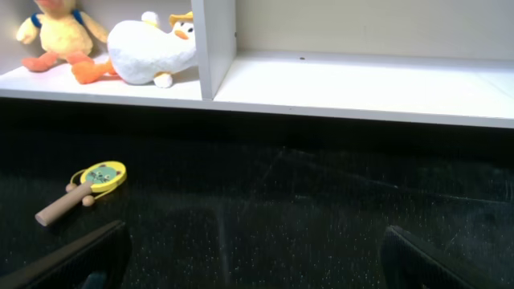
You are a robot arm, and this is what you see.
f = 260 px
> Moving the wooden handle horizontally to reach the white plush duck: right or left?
right
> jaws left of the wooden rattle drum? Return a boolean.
False
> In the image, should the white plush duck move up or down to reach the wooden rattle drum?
down
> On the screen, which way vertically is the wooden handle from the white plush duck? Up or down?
down
